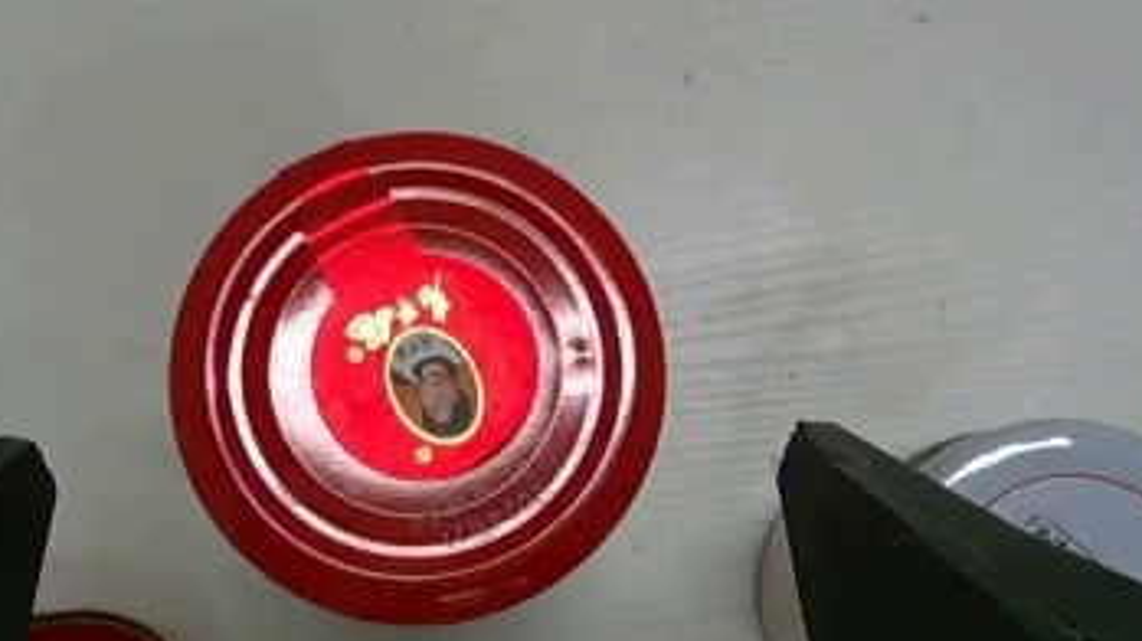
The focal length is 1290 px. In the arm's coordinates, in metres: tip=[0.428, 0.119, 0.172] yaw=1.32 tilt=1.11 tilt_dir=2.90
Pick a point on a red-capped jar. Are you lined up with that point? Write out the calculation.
Red-capped jar: pixel (417, 341)
Where the gripper would land, going straight down: (419, 479)
Offset right in the image ≈ 0.000 m
Offset up in the image ≈ 0.017 m
Image right, in the arm's axes = (cos(yaw), sin(yaw)) = (cos(1.32), sin(1.32)) = (0.248, 0.969)
Image up, in the arm's axes = (-sin(yaw), cos(yaw)) = (-0.969, 0.248)
Move = offset right * image right + offset up * image up = 0.000 * (0.248, 0.969) + 0.017 * (-0.969, 0.248) = (-0.016, 0.004) m
Goal = tip + move = (0.428, 0.119) + (-0.016, 0.004) = (0.412, 0.123) m
Length of the move = sqrt((-0.016)^2 + 0.004^2) = 0.016 m
Lined up (within 0.02 m)? 0.016 < 0.02, so yes
